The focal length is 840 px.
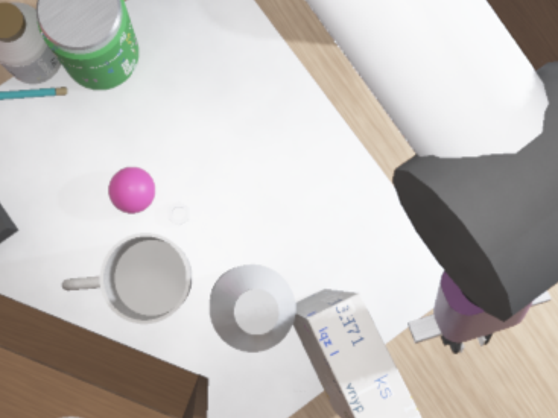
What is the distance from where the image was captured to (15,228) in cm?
74.8

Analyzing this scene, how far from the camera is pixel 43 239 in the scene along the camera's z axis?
29.95 inches

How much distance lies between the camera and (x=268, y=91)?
2.583 feet

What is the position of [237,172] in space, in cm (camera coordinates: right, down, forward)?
(-3.8, -3.4, 77.9)

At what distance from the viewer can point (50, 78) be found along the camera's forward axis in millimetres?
771

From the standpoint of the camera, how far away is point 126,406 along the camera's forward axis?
50.5 cm

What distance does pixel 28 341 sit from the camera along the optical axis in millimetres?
744

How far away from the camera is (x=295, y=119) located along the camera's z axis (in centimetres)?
78.7

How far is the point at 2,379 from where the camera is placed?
19.69 inches

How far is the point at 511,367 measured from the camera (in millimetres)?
788
